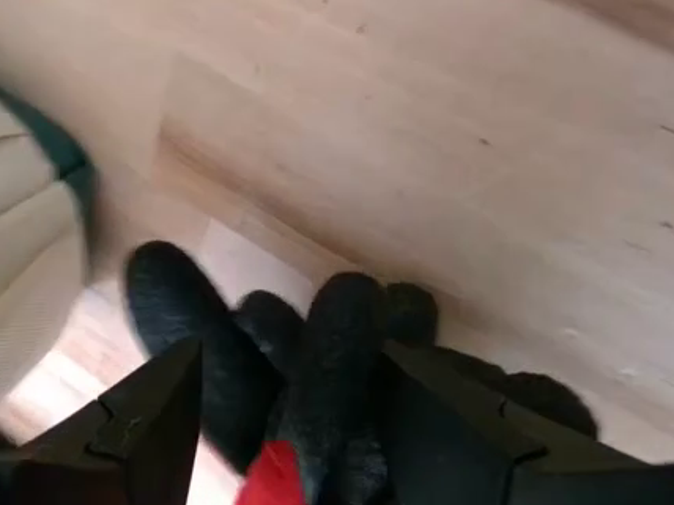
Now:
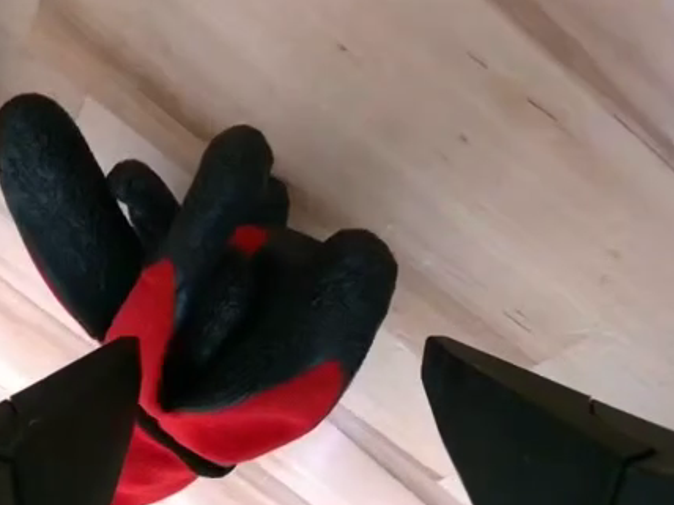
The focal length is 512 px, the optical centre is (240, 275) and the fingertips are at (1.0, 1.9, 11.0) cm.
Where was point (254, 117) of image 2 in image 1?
[386, 224]
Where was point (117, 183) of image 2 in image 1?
[244, 321]
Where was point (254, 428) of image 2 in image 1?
out of view
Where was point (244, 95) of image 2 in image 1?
[372, 203]
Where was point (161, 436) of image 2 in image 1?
out of view
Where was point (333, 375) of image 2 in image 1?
out of view
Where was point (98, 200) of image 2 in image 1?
[229, 339]
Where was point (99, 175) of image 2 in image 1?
[225, 313]
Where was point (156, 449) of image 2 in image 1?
out of view
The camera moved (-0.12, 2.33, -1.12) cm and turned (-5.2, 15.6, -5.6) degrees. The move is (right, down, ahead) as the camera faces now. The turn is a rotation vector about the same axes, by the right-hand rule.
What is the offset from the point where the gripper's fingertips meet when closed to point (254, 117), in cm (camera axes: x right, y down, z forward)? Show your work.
Match in image 1: (386, 224)
Lens distortion: small
Corrected for the turn = (386, 224) rotated by (5.2, -15.6, 5.6) degrees = (250, 187)
Shift in y = 187 − 117 = 70 px
Pixels from centre = 187 − 275 = -88 px
Depth = (focal length × move down − pixels from centre × move ahead) / shift = (512 × 2.33 − (-88) × (-1.12)) / 70 = (1192.96 − 98.56) / 70 = 1094.4 / 70 = 15.6 cm
Right of the camera = (x − centre x) × depth / focal length = (254 − 240) × 15.6 / 512 = 0.4 cm
Down from the camera = (y − centre y) × depth / focal length = (117 − 275) × 15.6 / 512 = -4.8 cm
Offset = (right, down, depth) − fingertips = (0.4, -4.8, 15.6) − (1.0, 1.9, 11.0) = (-0.6, -6.7, 4.6) cm
Between the fingers? no
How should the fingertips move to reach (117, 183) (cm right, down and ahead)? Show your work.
Match in image 1: (244, 321)
Lens distortion: small
Corrected for the turn = (244, 321) rotated by (5.2, -15.6, 5.6) degrees = (99, 268)
Shift in y = 268 − 183 = 85 px
Pixels from centre = 268 − 275 = -7 px
Depth = (focal length × move down − pixels from centre × move ahead) / shift = (512 × 2.33 − (-7) × (-1.12)) / 85 = (1192.96 − 7.84) / 85 = 1185.12 / 85 = 13.9 cm
Right of the camera = (x − centre x) × depth / focal length = (117 − 240) × 13.9 / 512 = -3.3 cm
Down from the camera = (y − centre y) × depth / focal length = (183 − 275) × 13.9 / 512 = -2.5 cm
Offset = (right, down, depth) − fingertips = (-3.3, -2.5, 13.9) − (1.0, 1.9, 11.0) = (-4.3, -4.4, 2.9) cm
Between the fingers? no
